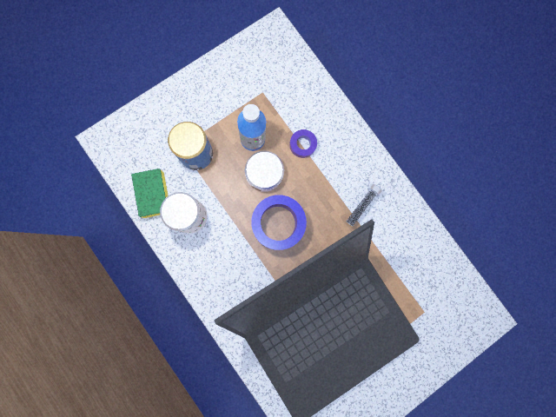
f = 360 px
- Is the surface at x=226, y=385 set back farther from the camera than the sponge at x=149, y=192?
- yes
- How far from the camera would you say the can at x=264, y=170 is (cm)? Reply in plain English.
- 77.0 cm, roughly.
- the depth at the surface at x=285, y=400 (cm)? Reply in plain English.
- Roughly 74.2 cm from the viewpoint.
